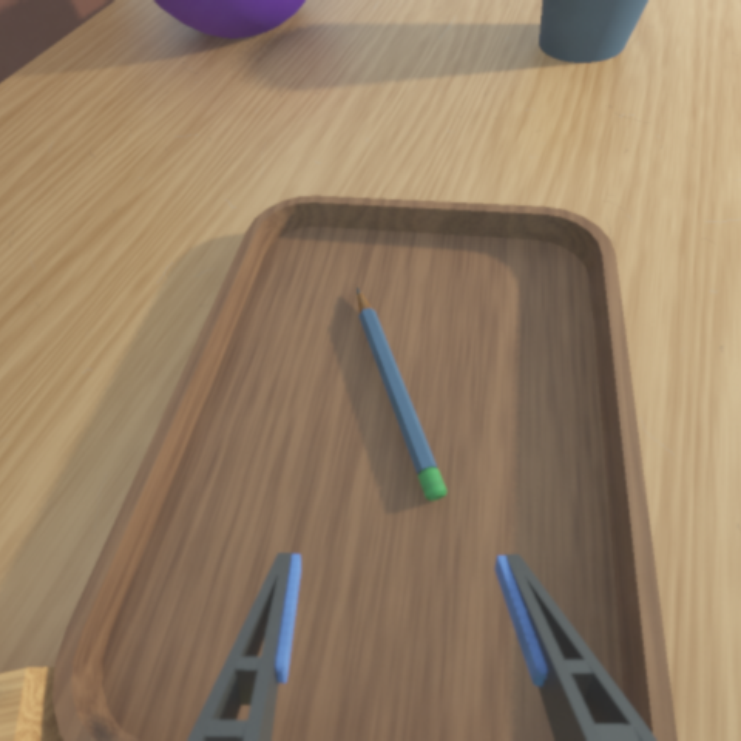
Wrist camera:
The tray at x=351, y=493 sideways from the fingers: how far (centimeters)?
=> 1.1 centimeters left
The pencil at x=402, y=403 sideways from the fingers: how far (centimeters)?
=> 0.8 centimeters right
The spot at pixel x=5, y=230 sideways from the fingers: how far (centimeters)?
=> 21.7 centimeters left
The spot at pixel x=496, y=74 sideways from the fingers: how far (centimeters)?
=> 8.5 centimeters right
